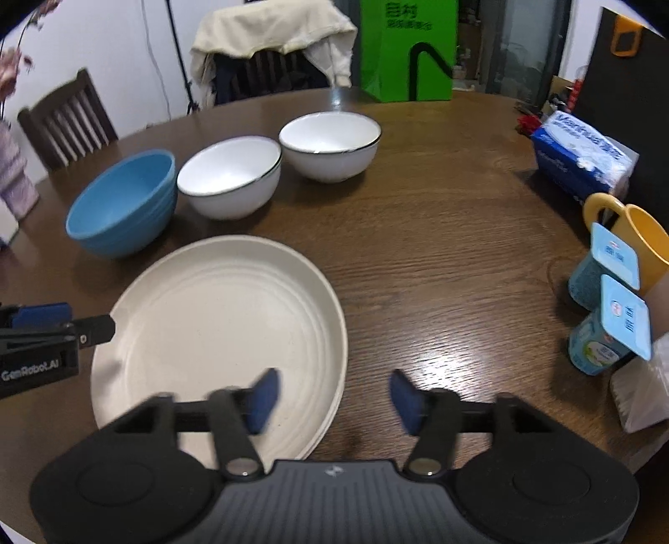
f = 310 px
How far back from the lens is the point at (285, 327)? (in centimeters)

22.7 cm

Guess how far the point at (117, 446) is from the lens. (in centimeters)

5.3 cm

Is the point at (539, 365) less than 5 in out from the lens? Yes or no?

no

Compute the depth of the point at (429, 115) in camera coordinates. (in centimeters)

47.5 cm

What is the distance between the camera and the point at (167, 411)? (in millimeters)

74 mm

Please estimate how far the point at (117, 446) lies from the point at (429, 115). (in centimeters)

60.4 cm

